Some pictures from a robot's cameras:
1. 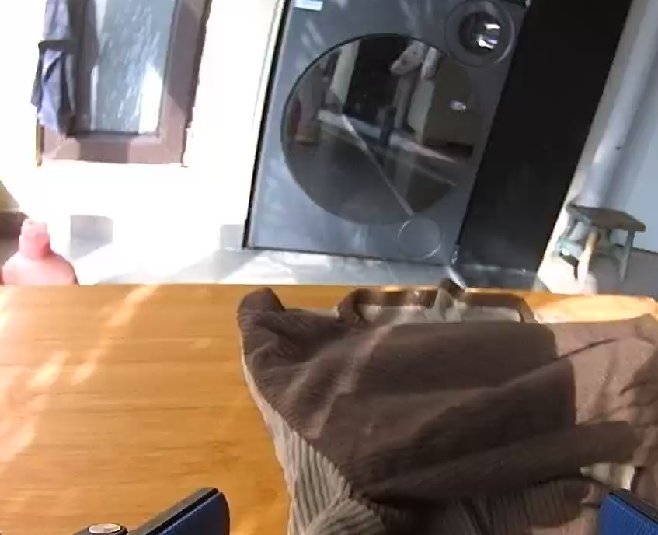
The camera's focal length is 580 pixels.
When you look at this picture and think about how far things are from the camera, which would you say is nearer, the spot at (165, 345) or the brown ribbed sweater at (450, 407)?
brown ribbed sweater at (450, 407)
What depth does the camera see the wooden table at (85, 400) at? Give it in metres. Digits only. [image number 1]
0.27
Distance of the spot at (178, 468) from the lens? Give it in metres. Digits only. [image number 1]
0.25
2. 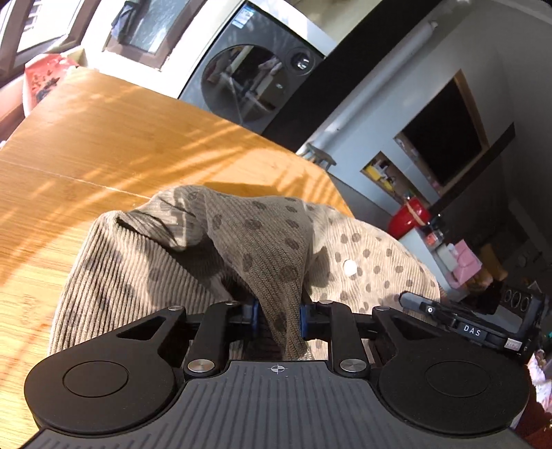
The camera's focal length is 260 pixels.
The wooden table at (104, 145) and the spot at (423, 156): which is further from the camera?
spot at (423, 156)
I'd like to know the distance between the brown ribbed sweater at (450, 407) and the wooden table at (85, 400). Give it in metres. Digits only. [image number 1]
0.18
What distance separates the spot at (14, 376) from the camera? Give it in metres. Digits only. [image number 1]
0.28
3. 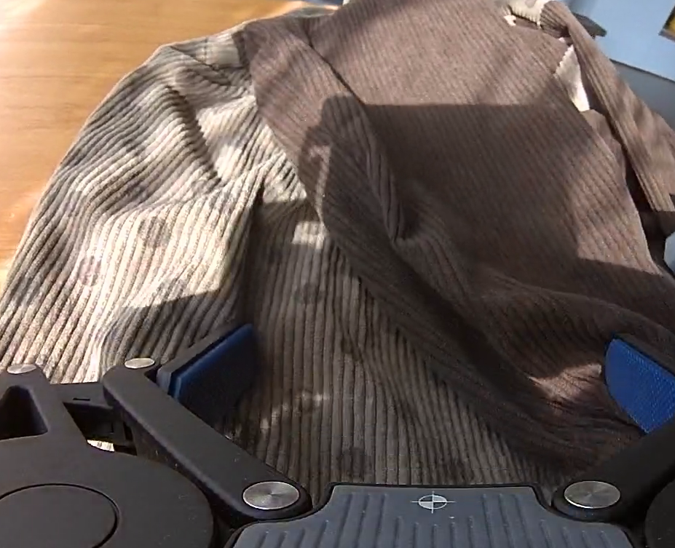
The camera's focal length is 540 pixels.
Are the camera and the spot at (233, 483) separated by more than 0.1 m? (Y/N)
N
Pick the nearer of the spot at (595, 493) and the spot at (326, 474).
spot at (595, 493)
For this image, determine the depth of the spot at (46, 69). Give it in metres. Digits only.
0.24
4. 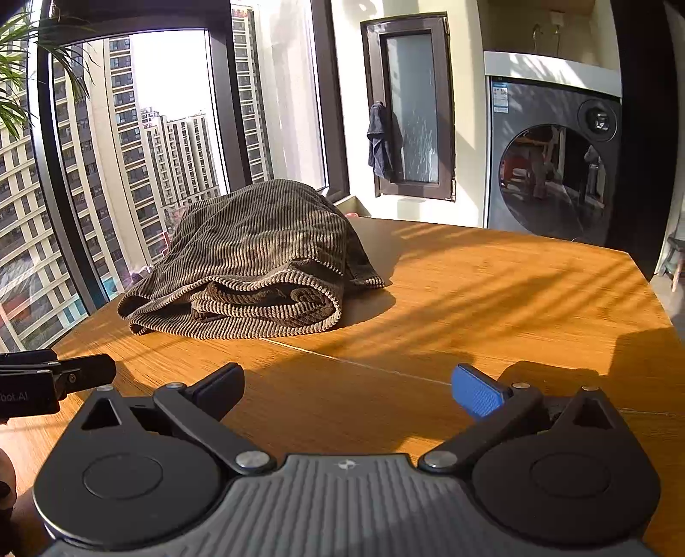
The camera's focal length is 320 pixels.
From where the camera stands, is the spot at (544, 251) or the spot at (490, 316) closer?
spot at (490, 316)
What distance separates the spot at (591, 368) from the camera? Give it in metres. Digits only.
0.16
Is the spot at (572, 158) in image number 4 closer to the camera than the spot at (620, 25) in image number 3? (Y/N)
Y
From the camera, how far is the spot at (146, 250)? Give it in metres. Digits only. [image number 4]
0.91
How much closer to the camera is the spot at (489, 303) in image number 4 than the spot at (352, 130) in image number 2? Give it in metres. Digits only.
2.01
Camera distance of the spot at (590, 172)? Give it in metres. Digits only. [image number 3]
0.20
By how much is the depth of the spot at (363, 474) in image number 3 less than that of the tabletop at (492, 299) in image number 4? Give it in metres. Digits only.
0.10
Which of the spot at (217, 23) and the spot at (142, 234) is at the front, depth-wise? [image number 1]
spot at (217, 23)
